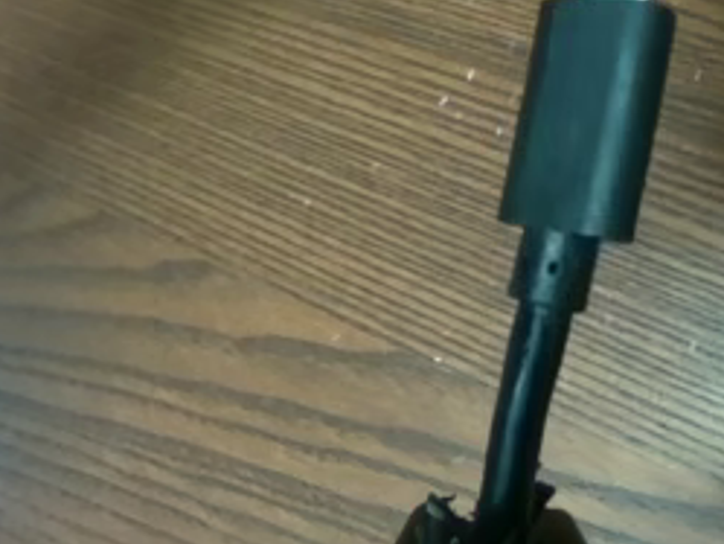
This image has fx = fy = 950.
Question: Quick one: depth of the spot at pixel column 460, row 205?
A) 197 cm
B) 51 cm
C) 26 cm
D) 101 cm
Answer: C)

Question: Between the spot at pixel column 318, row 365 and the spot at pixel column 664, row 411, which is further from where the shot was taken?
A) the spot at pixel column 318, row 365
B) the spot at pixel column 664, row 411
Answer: A)

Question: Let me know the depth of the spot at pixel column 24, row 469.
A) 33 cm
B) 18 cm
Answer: A)

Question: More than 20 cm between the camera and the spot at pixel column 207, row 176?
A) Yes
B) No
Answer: A)

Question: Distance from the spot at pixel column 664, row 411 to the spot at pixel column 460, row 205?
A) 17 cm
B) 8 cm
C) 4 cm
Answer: B)

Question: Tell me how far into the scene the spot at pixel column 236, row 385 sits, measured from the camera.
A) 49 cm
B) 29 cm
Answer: B)

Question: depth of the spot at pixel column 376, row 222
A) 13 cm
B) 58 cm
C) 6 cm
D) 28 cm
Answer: D)

